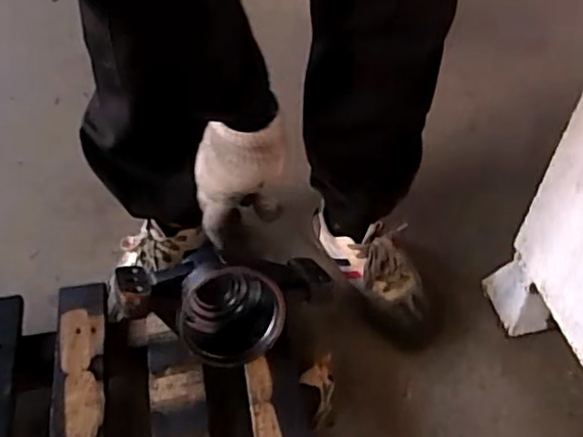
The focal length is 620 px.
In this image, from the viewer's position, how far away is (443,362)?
0.815 meters

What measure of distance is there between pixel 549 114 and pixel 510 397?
1.542 ft

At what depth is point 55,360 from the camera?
69.1cm

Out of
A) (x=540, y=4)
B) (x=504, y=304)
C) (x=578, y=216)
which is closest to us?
(x=578, y=216)

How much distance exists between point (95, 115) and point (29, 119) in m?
0.467

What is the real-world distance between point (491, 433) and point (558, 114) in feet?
1.697

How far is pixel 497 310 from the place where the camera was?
846 mm

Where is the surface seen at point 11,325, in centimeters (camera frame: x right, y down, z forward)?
(-32.7, 12.5, 72.2)

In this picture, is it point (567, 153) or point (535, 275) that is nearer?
point (567, 153)

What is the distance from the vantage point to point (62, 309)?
0.731 m

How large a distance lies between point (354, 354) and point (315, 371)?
6.5cm

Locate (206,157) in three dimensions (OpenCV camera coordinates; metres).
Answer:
(-0.081, -0.057, 0.582)

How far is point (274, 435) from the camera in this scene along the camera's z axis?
25.54 inches

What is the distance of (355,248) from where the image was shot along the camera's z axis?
2.670 feet

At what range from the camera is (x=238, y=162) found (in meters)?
0.562

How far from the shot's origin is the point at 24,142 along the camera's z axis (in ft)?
3.431

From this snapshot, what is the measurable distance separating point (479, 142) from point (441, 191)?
11.9cm

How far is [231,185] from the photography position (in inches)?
22.66

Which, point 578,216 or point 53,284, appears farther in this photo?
point 53,284

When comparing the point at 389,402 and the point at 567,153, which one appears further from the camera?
the point at 389,402

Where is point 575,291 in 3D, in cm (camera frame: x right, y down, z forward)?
(32.2, 8.3, 70.0)

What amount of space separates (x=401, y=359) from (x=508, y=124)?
0.469 m

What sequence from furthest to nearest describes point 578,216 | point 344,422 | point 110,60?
point 344,422, point 578,216, point 110,60
